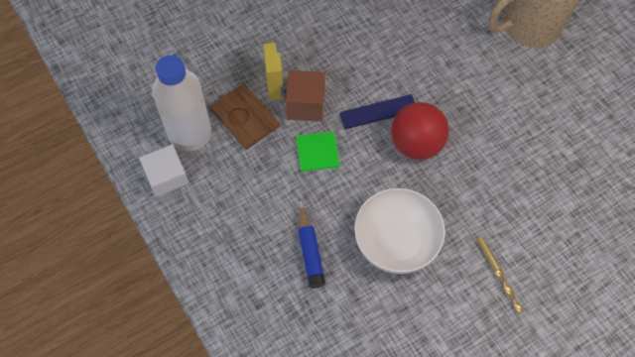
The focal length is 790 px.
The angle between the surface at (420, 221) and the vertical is 57 degrees.
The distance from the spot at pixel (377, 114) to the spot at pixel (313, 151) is 9.2 cm.
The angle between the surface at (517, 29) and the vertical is 4 degrees.
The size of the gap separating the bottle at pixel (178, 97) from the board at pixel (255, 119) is 1.2 cm.
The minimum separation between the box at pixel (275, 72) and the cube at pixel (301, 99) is 0.6 cm.
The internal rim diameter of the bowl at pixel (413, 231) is 9.5 cm.
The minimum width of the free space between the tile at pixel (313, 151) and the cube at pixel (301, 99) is 1.8 cm.
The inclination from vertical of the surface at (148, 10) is 90 degrees.
